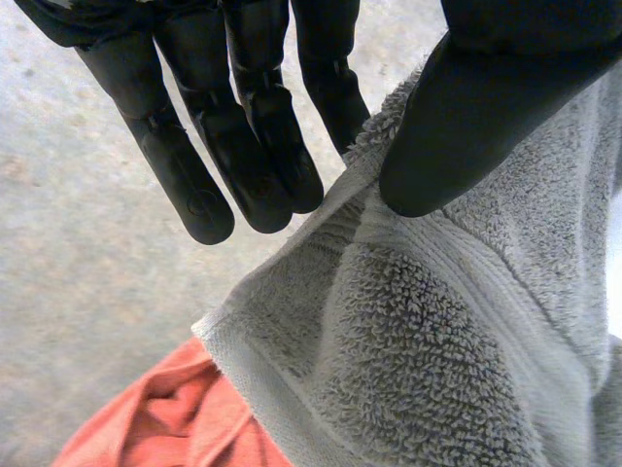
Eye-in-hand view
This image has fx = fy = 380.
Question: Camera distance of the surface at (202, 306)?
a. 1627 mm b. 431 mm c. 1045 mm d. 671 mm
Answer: d

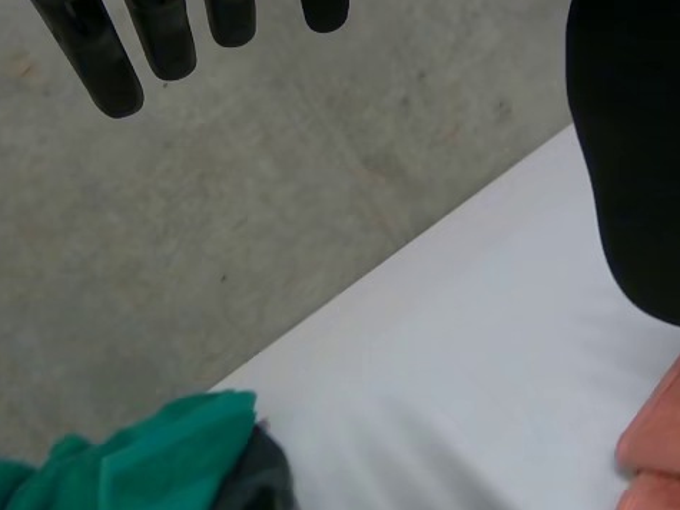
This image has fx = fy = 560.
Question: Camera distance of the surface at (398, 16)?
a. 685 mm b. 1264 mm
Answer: a

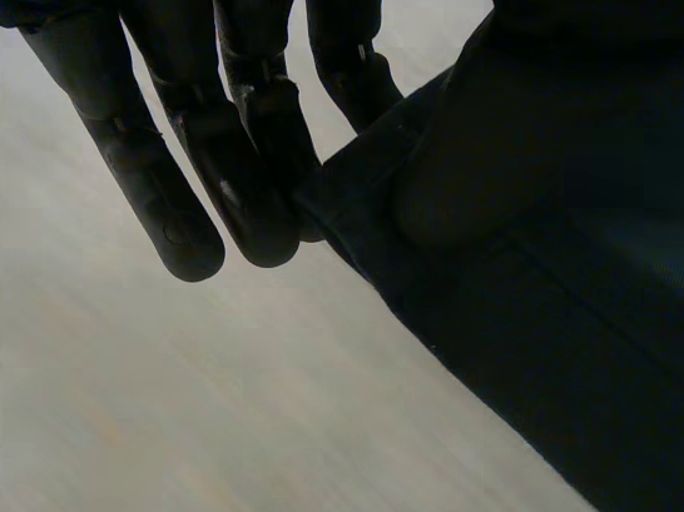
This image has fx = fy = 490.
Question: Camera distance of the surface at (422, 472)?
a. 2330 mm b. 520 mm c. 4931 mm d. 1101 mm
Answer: b

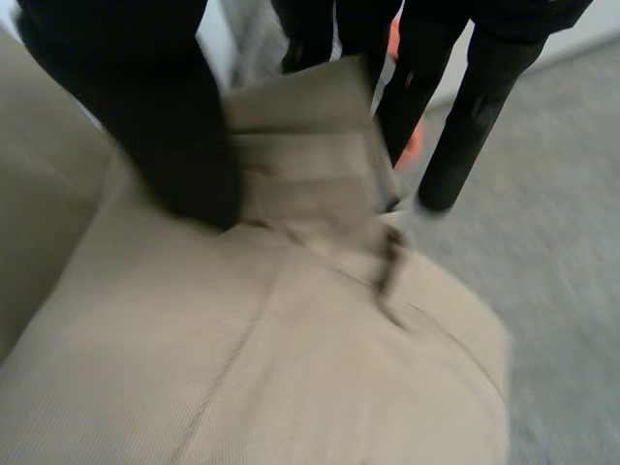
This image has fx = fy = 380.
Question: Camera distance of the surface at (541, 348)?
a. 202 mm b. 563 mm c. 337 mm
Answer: b

